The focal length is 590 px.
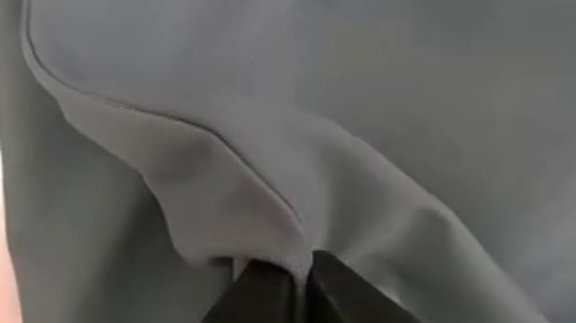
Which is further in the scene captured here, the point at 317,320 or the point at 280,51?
the point at 280,51

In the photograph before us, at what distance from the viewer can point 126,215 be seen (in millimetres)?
142

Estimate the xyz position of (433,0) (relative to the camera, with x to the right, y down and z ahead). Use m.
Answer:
(0.039, -0.044, 0.166)

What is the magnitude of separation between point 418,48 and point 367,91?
0.77 inches

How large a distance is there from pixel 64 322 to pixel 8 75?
63mm

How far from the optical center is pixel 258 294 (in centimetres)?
8.4

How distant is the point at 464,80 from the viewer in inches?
6.66

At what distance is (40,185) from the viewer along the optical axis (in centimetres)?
14.3

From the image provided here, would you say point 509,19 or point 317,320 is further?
point 509,19

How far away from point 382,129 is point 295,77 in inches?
1.13

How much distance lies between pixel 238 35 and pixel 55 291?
0.079 meters

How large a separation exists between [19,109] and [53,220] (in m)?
0.029

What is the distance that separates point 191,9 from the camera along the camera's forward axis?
0.143 meters

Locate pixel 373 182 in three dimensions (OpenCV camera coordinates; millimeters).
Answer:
(21, 5, 151)

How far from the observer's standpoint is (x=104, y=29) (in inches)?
5.37

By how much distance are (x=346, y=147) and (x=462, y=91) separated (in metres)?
0.042

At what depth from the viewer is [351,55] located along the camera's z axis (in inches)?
6.27

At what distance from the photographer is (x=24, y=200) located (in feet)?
0.469

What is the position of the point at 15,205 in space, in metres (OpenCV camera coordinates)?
(-0.069, 0.011, 0.143)

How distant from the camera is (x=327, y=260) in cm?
10.0
